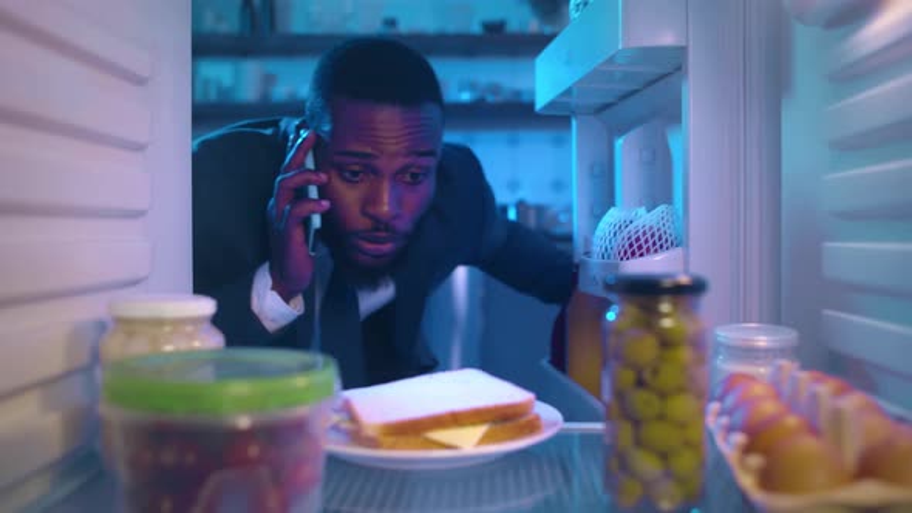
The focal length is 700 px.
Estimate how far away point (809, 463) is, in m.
0.444
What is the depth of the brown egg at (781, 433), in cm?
47.9
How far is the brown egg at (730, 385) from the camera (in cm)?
61.5
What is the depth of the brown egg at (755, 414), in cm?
51.6
